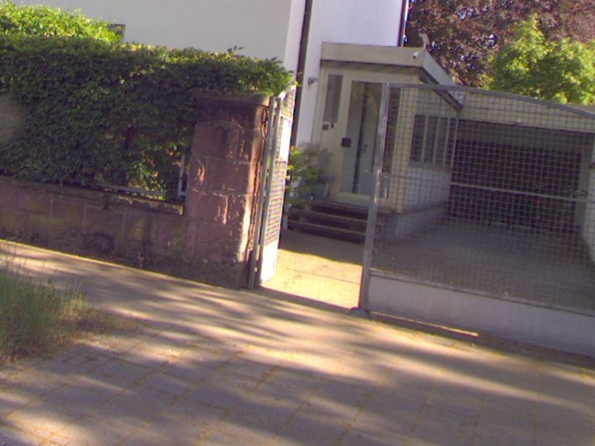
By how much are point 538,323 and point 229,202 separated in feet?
8.89

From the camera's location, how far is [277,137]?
325 inches

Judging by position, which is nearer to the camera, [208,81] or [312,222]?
[208,81]

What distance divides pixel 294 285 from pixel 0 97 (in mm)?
3631

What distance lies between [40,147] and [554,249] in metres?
12.3

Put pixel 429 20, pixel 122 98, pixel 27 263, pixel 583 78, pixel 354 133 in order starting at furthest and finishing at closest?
pixel 429 20, pixel 583 78, pixel 354 133, pixel 122 98, pixel 27 263

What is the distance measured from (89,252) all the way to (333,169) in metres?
9.09

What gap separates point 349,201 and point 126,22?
4.81 metres

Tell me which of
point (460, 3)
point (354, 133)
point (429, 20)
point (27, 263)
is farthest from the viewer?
point (429, 20)

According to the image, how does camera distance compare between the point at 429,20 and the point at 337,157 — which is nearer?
the point at 337,157

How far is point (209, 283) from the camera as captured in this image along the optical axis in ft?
26.6

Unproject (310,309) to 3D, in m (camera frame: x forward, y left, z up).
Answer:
(7.81, -0.08, -0.72)

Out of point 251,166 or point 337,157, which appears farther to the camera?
point 337,157

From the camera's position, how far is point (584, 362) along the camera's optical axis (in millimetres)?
7626

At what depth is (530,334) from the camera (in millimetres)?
7646

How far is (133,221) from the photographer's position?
326 inches

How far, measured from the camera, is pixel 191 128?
26.7ft

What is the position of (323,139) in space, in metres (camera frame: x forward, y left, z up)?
(15.16, -0.41, 1.41)

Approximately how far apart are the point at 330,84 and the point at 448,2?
104 ft

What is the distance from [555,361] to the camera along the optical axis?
7501mm

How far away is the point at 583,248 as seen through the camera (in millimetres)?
19163

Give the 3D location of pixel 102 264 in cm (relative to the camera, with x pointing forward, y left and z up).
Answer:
(821, 191, -42)

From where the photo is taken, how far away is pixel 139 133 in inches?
329
